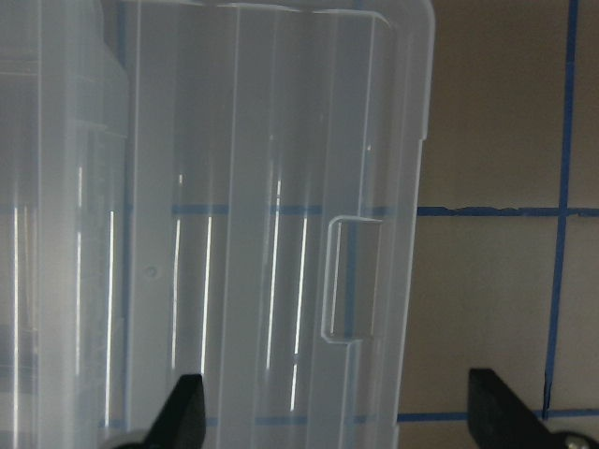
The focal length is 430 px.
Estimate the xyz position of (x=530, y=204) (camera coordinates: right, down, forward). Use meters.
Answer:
(0.251, -0.019, 0.482)

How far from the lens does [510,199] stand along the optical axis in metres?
0.48

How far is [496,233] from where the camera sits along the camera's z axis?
1.584 feet

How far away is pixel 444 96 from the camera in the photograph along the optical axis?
46.5 cm

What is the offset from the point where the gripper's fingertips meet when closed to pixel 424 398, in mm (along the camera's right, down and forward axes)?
(126, 143, 338)

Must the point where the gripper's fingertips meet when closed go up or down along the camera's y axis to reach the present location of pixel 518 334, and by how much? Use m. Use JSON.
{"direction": "down", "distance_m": 0.070}

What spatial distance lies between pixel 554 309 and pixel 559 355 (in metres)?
0.06

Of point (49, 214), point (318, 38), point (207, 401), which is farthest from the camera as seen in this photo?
point (207, 401)

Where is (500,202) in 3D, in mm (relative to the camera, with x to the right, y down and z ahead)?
(216, -21, 480)

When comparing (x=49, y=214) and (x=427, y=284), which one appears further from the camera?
(x=427, y=284)

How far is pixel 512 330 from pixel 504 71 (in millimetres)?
289

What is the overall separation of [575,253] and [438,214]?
166mm

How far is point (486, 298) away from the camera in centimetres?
49.0

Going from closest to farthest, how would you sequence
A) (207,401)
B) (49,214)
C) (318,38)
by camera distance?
1. (49,214)
2. (318,38)
3. (207,401)

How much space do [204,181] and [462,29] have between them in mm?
319

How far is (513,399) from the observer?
0.406 feet

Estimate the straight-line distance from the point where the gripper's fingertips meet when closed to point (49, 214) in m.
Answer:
0.23

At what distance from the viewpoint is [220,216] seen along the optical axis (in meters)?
0.46

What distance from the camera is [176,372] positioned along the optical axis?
47.7cm

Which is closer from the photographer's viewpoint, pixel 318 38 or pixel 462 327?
pixel 318 38

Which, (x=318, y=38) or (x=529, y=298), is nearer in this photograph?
(x=318, y=38)

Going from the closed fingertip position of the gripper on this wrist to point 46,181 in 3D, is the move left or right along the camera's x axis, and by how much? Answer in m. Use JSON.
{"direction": "left", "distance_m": 0.180}

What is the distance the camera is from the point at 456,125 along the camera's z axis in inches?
18.45

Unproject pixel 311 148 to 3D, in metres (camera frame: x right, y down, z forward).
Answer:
(0.006, -0.078, 0.462)

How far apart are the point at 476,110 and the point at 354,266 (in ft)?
0.70

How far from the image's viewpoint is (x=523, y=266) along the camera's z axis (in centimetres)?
48.8

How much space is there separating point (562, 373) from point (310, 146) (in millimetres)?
394
